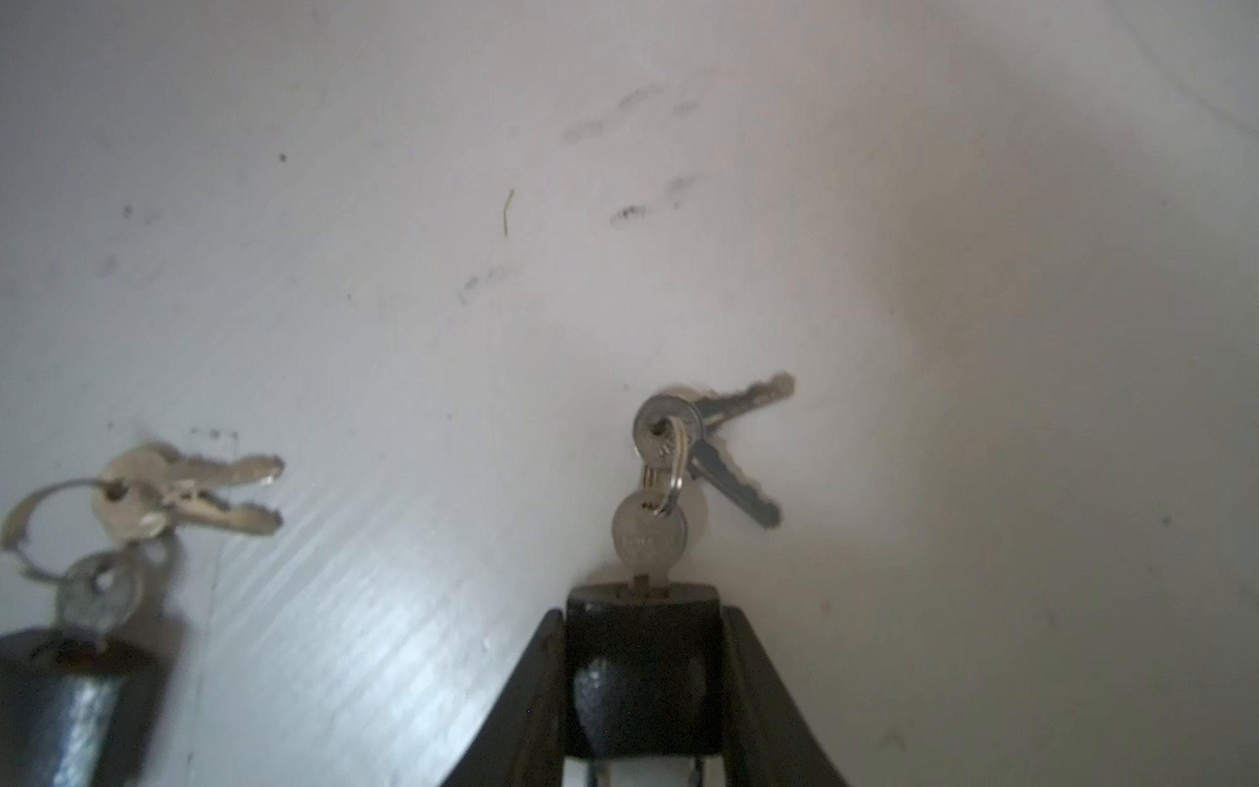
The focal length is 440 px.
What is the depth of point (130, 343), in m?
0.109
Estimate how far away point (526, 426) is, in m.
0.106
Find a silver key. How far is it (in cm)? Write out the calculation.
Pixel: (649, 536)
Edges: (614, 515), (682, 552)
Span in pixels = √((682 − 614)² + (552 − 515)²) = 77 px
Real span ≈ 1.7 cm
Depth = focal length × real span ÷ span in pixels = 440 × 1.7 ÷ 77 = 9.7 cm
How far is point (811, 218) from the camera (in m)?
0.113
